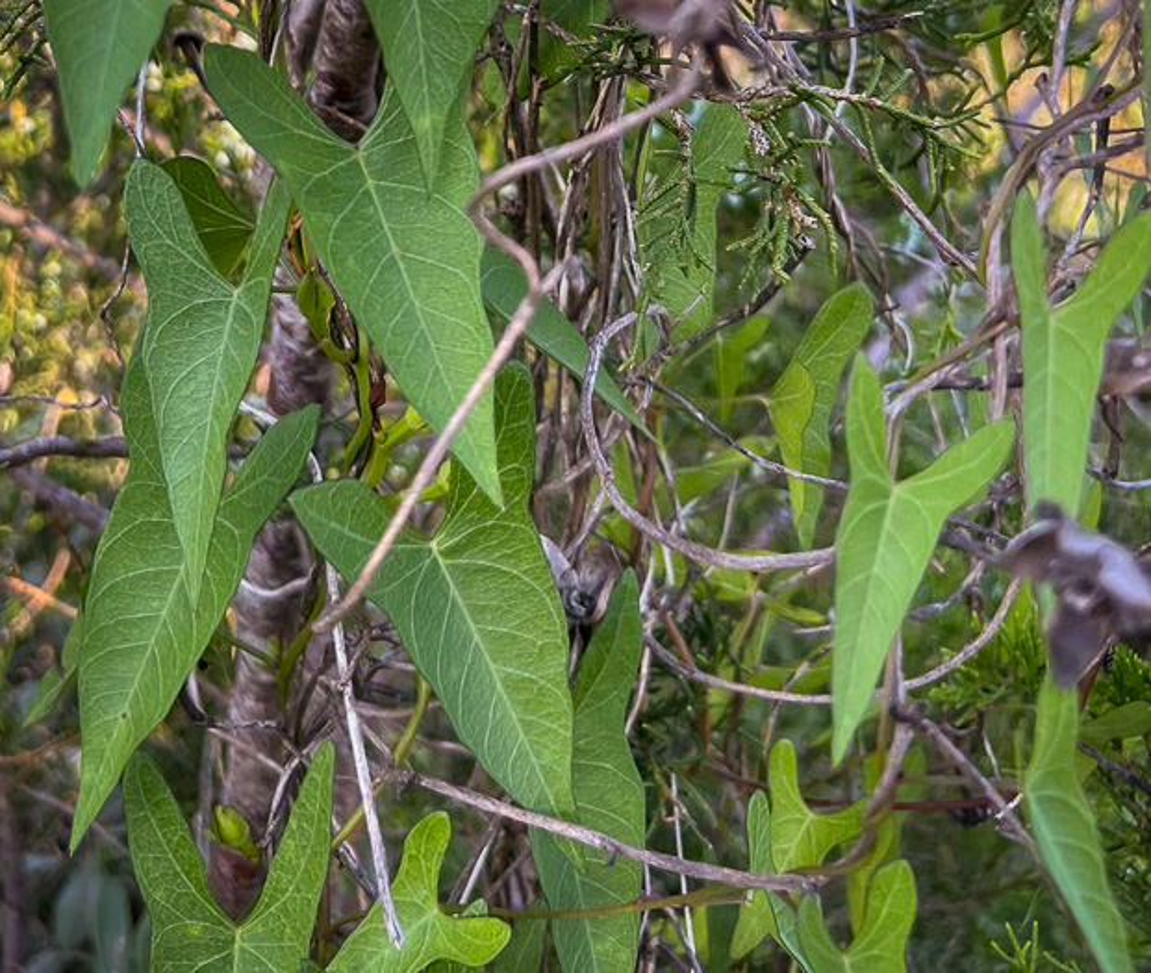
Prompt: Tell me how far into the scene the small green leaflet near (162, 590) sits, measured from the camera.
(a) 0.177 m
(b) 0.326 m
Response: b

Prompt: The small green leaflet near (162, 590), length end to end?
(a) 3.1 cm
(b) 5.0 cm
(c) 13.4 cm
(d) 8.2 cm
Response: d

